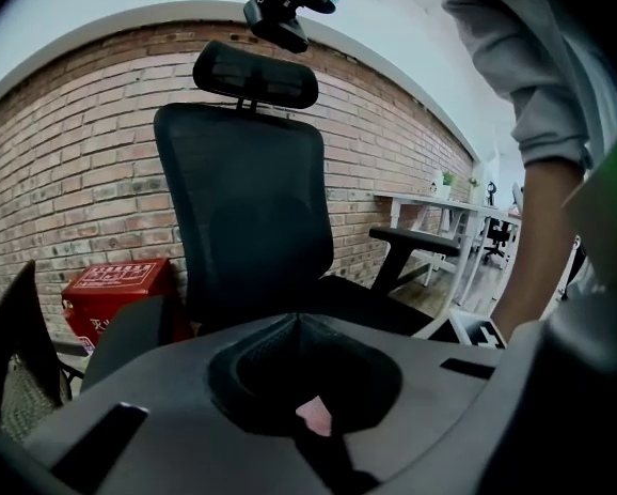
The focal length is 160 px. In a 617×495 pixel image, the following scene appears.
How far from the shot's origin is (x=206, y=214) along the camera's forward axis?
1.080 ft

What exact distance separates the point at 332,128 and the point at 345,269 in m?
0.725

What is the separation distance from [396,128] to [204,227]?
3.789 feet

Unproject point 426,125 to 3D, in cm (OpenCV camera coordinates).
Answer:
(97.8, -95.4, 94.5)

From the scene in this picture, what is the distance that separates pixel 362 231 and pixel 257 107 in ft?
2.545

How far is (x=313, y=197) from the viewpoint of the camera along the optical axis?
0.523 metres

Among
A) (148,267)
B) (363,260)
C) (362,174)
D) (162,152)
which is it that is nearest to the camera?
(162,152)

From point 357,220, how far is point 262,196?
22.62 inches

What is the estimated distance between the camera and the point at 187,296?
31.3 cm

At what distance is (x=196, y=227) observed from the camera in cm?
31.5

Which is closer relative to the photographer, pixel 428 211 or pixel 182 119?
pixel 182 119

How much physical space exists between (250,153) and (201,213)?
21.7cm

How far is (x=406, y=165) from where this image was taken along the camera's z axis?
92.4cm

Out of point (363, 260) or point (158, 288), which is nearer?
point (158, 288)

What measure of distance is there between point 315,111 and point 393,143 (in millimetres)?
556

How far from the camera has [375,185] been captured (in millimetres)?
834

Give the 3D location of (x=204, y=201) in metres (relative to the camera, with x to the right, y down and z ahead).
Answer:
(-0.244, -0.106, 0.324)

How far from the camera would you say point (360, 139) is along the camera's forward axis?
0.699 metres

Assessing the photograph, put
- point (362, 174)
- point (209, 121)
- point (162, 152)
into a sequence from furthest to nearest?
1. point (362, 174)
2. point (209, 121)
3. point (162, 152)

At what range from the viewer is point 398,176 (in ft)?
3.003

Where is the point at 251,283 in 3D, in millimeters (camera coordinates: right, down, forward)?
(-151, 99, 410)

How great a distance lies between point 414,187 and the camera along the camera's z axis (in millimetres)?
1034

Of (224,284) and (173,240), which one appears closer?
(224,284)
